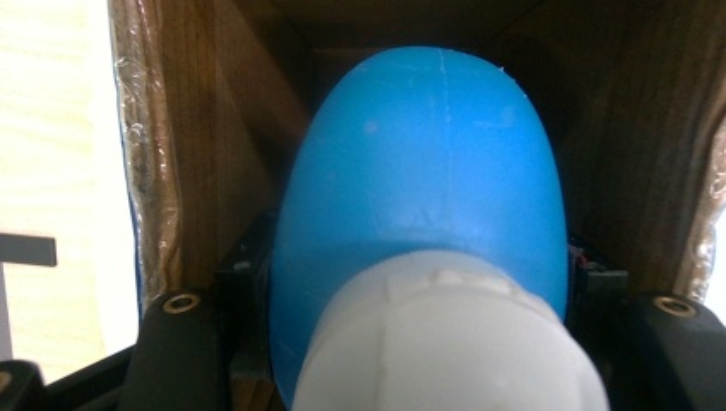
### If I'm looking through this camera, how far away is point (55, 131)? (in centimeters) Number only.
24.3

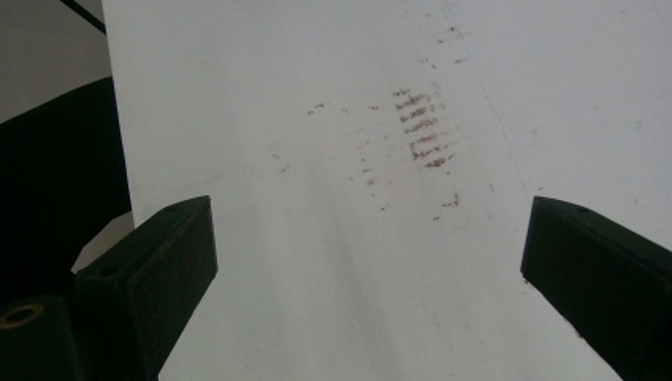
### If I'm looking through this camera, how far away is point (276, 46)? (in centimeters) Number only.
29.7

